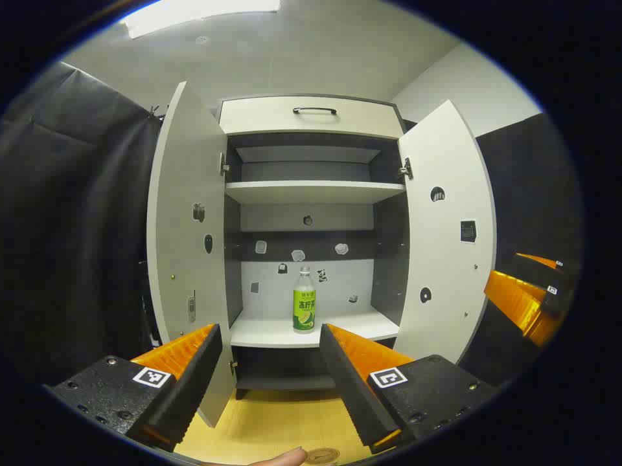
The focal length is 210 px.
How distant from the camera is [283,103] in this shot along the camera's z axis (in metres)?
0.468

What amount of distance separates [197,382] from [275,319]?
1.977ft

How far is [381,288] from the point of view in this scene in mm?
673

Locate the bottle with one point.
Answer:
(304, 300)

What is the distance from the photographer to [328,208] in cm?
75.1

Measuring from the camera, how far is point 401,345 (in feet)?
1.444

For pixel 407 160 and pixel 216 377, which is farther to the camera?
pixel 407 160

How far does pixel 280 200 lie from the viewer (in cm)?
66.8

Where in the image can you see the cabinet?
[312,116]

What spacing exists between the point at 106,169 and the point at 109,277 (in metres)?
0.437

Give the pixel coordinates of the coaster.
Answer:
[322,456]

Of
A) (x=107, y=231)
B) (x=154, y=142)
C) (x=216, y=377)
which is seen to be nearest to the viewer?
(x=216, y=377)

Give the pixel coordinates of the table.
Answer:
(273, 424)

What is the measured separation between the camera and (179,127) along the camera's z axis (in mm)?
216

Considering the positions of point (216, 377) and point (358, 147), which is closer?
point (216, 377)

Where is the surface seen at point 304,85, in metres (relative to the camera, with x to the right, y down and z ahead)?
(0.027, -1.567, 1.473)

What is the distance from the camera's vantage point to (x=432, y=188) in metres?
0.391

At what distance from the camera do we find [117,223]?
1.615 feet

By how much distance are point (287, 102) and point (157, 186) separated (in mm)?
469

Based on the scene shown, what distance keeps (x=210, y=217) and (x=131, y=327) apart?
0.677m

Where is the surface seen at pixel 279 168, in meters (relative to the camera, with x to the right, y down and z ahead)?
(-0.110, -0.275, 0.735)
